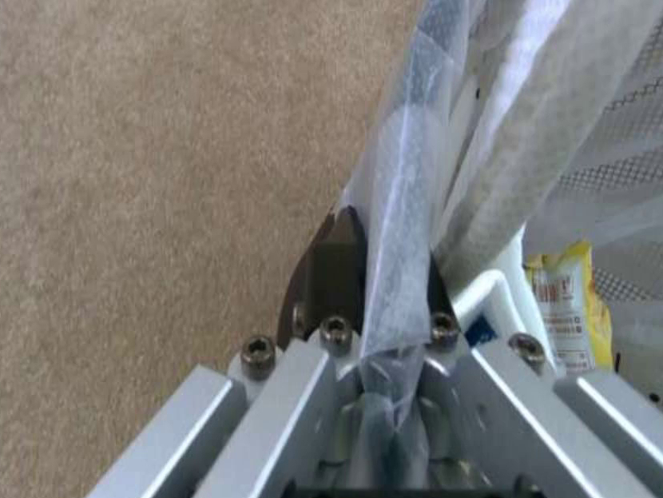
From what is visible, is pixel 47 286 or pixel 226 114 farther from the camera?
pixel 226 114

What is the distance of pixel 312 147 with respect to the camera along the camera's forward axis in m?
0.413

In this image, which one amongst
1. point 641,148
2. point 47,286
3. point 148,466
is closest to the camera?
point 148,466

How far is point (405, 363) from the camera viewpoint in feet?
0.318

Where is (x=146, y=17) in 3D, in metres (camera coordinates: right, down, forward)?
(-0.200, -0.187, 0.412)

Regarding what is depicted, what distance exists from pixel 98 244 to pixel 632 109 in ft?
1.231

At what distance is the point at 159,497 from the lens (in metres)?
0.063

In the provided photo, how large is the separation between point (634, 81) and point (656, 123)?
1.7 centimetres

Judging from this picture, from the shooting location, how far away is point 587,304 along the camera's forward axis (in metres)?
0.205

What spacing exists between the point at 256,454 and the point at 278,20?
0.450m

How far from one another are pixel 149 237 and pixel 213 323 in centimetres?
8.3

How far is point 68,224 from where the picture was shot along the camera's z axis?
1.092 feet

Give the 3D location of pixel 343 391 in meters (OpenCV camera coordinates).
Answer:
(0.003, 0.026, 0.096)

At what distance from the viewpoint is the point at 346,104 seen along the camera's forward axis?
0.439 metres

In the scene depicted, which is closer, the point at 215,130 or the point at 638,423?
the point at 638,423

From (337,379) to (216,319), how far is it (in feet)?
0.877

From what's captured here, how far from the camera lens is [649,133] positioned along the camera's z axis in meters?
0.174

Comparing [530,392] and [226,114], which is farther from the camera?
[226,114]

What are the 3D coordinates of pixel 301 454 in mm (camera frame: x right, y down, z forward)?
(-6, 30, 77)

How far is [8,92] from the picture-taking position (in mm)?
357

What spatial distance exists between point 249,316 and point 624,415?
0.993 ft

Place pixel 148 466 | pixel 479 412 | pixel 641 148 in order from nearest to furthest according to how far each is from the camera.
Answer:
pixel 148 466, pixel 479 412, pixel 641 148

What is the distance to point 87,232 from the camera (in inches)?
13.18
